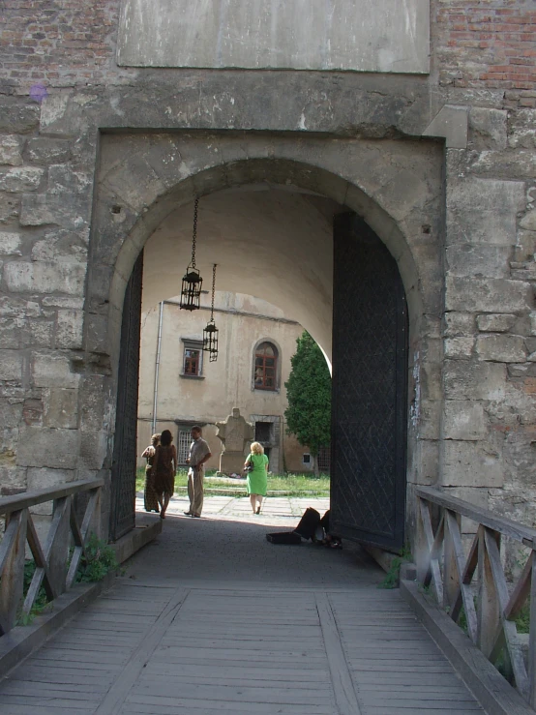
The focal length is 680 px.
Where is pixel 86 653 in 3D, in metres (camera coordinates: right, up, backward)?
(-0.84, -1.37, -3.13)

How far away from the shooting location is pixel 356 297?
5.83m

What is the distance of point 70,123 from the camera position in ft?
15.4

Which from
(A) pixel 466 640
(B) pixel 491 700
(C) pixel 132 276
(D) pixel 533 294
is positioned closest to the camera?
(B) pixel 491 700

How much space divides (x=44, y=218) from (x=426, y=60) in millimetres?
2854

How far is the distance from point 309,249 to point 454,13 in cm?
294

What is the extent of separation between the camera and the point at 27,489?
4371 millimetres

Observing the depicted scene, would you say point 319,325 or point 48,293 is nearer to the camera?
point 48,293

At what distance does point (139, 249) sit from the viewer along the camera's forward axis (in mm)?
5047

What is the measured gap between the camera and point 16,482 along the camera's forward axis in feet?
14.4

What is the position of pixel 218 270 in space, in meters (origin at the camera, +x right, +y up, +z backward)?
(-0.68, 1.18, -9.17)

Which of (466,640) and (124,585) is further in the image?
(124,585)

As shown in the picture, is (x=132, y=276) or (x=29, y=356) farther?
(x=132, y=276)

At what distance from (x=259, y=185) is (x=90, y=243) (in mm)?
1765

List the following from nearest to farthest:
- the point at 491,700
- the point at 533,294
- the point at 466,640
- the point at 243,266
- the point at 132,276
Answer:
the point at 491,700 → the point at 466,640 → the point at 533,294 → the point at 132,276 → the point at 243,266

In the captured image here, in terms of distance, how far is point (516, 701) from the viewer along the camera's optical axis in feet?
8.04

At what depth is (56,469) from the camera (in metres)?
4.39

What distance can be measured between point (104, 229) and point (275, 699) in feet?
10.6

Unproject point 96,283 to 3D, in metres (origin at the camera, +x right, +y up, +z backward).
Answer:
(-1.17, 0.51, -4.62)

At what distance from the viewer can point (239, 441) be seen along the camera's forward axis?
64.2 ft

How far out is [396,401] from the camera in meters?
5.08

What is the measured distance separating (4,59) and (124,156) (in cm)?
108

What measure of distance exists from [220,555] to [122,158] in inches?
134
